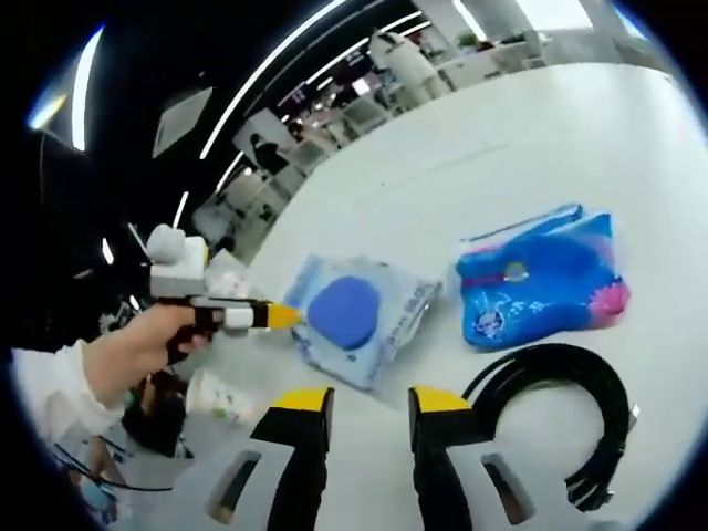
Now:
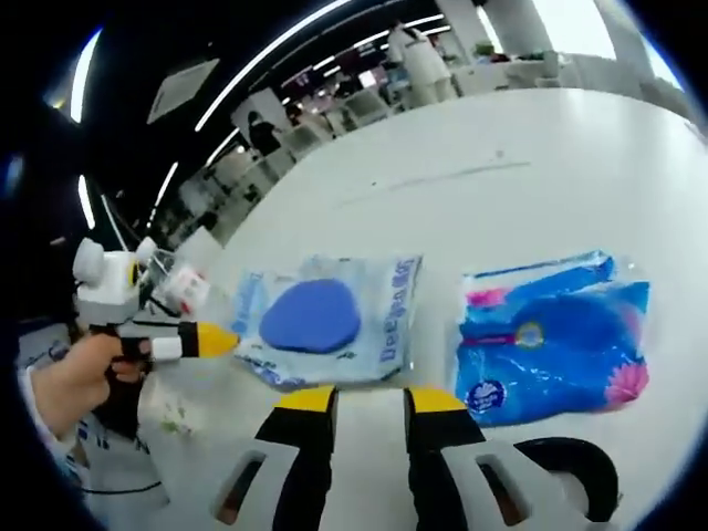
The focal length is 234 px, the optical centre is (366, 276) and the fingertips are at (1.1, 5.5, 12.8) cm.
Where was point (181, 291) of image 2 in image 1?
[225, 292]
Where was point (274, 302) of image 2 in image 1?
[320, 292]
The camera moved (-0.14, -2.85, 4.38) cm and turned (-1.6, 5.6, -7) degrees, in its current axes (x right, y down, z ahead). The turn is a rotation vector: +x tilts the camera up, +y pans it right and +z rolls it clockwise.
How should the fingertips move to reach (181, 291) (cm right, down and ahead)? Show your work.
Same point in image 1: (225, 292)
Lens distortion: too large to triangulate
Depth ~ 22.2 cm
Right of the camera ~ -22.7 cm
Down from the camera ~ 1.8 cm
From the fingertips = (right, down, depth) - fingertips = (-22.7, 1.8, 22.2) - (1.1, 5.5, 12.8) = (-23.8, -3.7, 9.4) cm
Between the fingers? no
